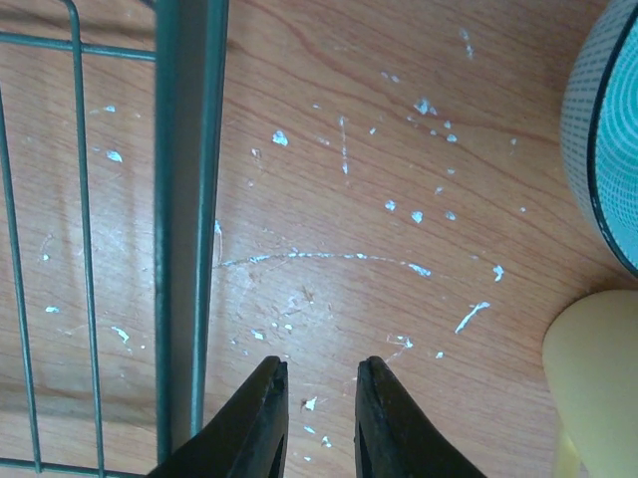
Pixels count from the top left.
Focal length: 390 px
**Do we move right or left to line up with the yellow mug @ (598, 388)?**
My answer: right.

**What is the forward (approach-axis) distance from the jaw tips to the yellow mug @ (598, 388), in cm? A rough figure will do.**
Approx. 3 cm.

